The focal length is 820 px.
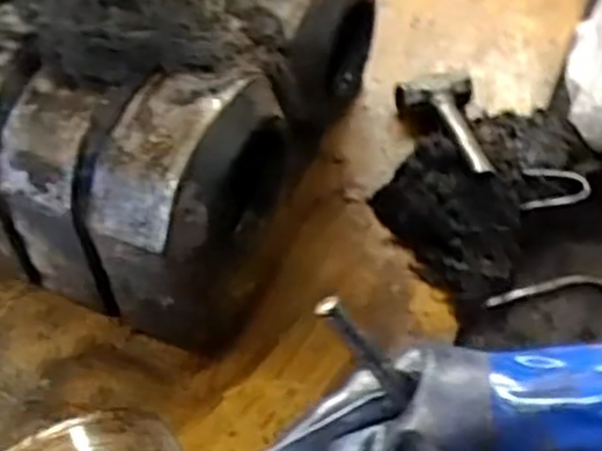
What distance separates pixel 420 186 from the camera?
0.928 m

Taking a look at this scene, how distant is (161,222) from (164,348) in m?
0.196

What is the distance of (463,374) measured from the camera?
383 mm

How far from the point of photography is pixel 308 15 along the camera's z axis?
830 mm

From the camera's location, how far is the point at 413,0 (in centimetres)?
124.5

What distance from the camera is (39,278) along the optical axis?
882mm

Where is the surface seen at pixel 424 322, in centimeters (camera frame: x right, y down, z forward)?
(13.0, 10.2, 85.8)

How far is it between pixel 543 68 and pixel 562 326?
0.408 metres

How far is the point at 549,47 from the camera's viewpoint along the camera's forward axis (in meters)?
1.141

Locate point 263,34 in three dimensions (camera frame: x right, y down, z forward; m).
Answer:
(-0.037, -0.191, 0.812)

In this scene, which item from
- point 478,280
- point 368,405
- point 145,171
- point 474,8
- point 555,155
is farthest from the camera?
point 474,8

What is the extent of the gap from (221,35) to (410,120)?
0.331 m

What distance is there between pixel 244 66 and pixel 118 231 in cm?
19.7

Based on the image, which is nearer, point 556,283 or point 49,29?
point 49,29

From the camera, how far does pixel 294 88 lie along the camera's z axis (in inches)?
32.99

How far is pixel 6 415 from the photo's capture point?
31.72 inches

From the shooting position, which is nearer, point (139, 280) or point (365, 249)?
point (139, 280)

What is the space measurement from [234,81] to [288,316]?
0.263 m

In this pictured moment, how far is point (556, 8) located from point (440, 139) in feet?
1.381

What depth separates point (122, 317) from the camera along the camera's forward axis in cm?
86.1

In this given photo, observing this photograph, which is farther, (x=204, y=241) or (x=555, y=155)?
(x=555, y=155)

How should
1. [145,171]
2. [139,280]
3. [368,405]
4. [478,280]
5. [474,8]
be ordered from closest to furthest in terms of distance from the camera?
[368,405]
[145,171]
[139,280]
[478,280]
[474,8]

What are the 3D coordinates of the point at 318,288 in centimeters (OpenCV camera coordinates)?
(2.0, 7.0, 90.6)
